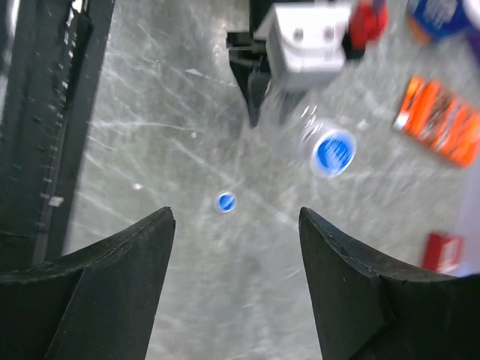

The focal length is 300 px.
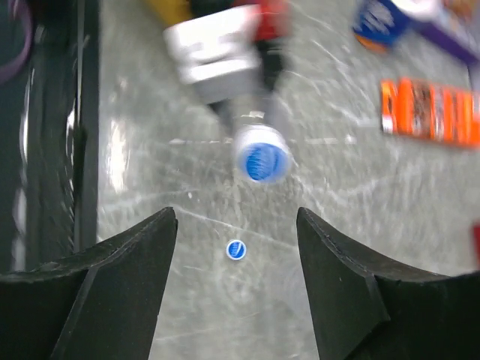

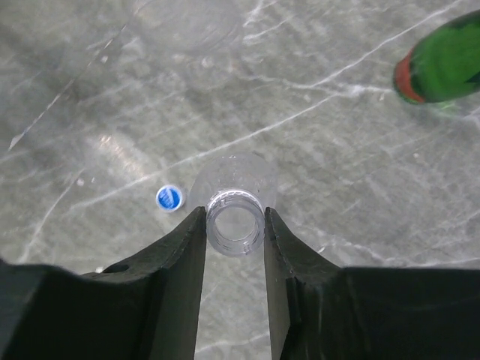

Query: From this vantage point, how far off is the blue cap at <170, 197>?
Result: Estimated at 12.8 in.
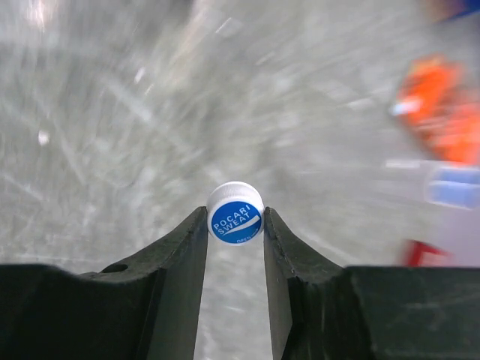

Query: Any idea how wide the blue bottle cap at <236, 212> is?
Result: Close to 1.0 in.
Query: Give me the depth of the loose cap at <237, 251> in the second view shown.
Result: The loose cap at <237, 251> in the second view shown sits about 17.4 in away.
